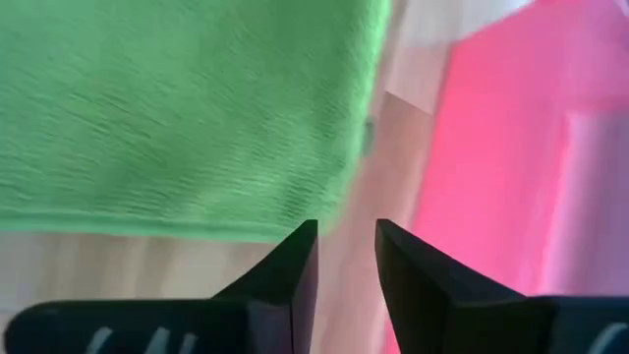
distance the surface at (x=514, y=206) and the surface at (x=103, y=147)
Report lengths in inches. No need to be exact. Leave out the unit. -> 6
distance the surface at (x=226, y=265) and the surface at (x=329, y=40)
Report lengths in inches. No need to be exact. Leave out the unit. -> 4
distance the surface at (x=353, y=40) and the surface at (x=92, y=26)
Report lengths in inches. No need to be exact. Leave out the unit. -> 4
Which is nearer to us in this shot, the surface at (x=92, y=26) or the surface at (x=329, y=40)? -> surface at (x=92, y=26)
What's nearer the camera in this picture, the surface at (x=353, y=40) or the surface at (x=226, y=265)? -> surface at (x=226, y=265)
